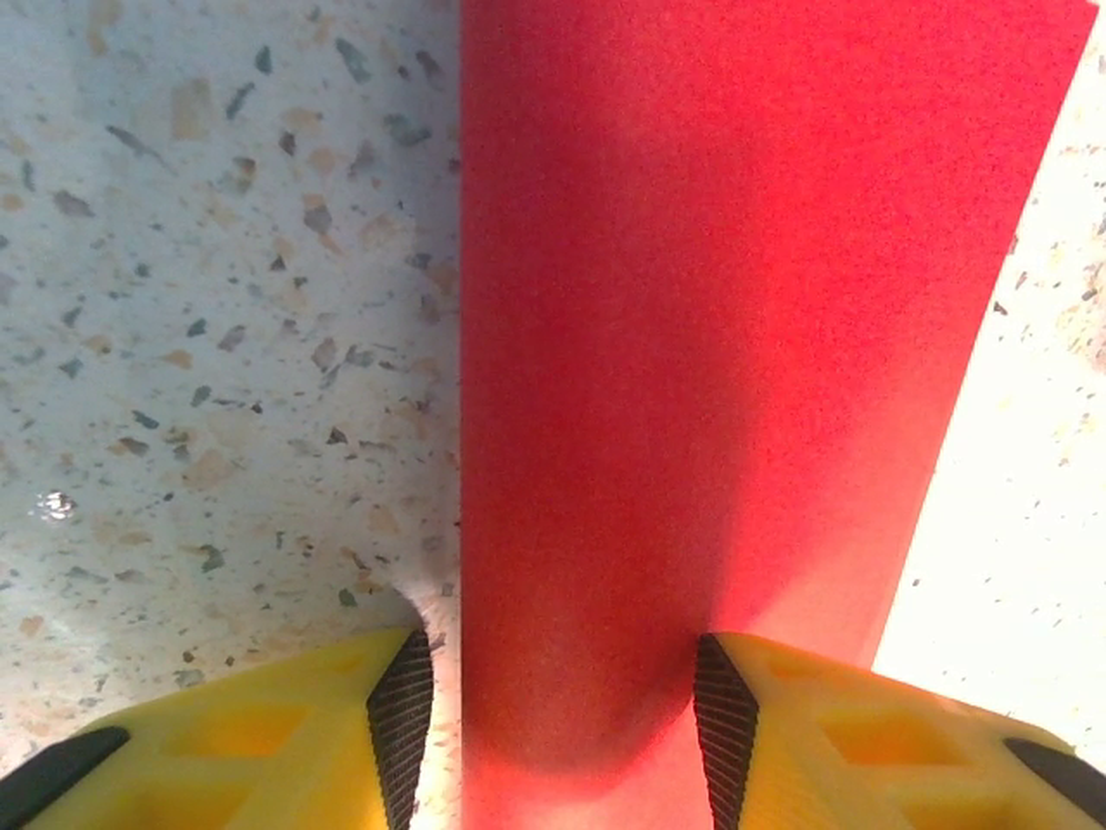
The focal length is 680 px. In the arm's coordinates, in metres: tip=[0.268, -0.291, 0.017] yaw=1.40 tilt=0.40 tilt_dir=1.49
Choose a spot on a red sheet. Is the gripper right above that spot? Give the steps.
Red sheet: pixel (738, 211)
Where the gripper would land: (562, 661)
Error right in the picture ≈ 0.020 m
Error up in the picture ≈ 0.059 m
Picture right, in the arm's axes = (cos(yaw), sin(yaw)) = (cos(1.40), sin(1.40)) = (0.170, 0.985)
Picture up, in the arm's axes = (-sin(yaw), cos(yaw)) = (-0.985, 0.170)
Move = error right * picture right + error up * picture up = 0.020 * (0.170, 0.985) + 0.059 * (-0.985, 0.170) = (-0.055, 0.030) m
New position = tip + move = (0.268, -0.291) + (-0.055, 0.030) = (0.213, -0.261) m
Distance to move = sqrt((-0.055)^2 + 0.030^2) = 0.063 m
Lined up (within 0.02 m)? 0.063 >= 0.02, so no
